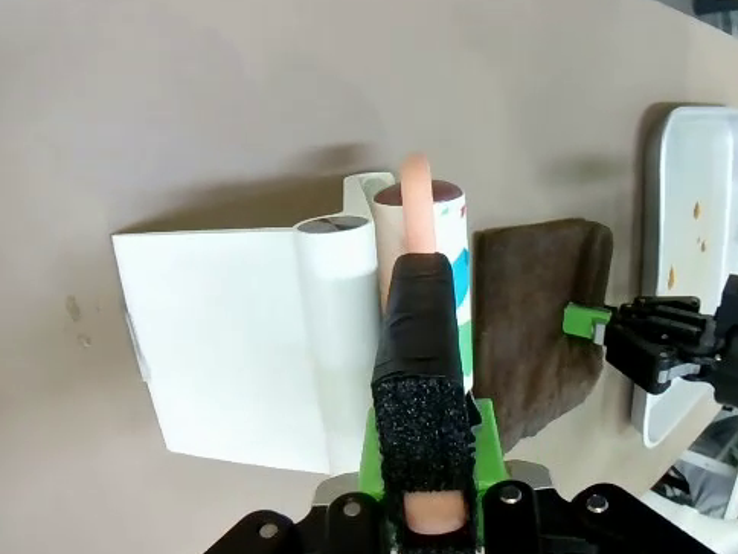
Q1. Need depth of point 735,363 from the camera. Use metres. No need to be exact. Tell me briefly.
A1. The distance from the camera to point 735,363 is 0.27 metres.

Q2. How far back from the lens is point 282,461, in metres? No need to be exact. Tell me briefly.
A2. The camera sees point 282,461 at a depth of 0.22 metres.

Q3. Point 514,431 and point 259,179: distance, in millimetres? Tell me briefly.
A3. A string stretched from point 514,431 to point 259,179 would measure 263 millimetres.

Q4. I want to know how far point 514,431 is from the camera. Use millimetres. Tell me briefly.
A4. The estimated depth of point 514,431 from the camera is 385 millimetres.

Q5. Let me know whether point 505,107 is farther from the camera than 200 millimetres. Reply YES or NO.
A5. YES.

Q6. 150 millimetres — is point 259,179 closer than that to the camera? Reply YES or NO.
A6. NO.

